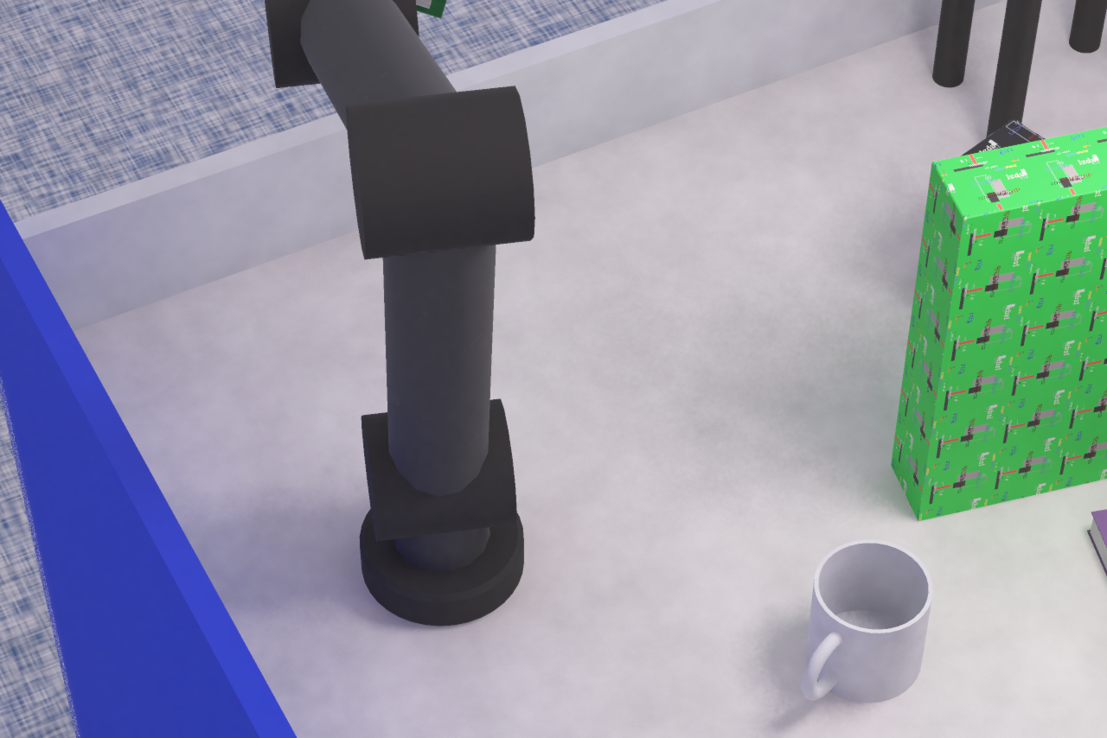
Operator: is the surface at (278, 66) behind the surface at (508, 335) depth-wise
a) Yes
b) No
Robot: b
Operator: Tell me the distance between the camera and the surface at (817, 686).
a) 1.89 m
b) 1.03 m
Robot: a
Operator: what is distance of the mug at (867, 601) to the camera
a) 0.92 m
b) 1.96 m
c) 4.18 m
Robot: b
Operator: closer to camera: the surface at (733, 609) or the surface at (956, 54)?
a) the surface at (956, 54)
b) the surface at (733, 609)
Robot: b
Operator: Estimate the distance between the camera and the surface at (110, 343).
a) 3.07 m
b) 2.15 m
c) 4.37 m
d) 1.51 m
Robot: b
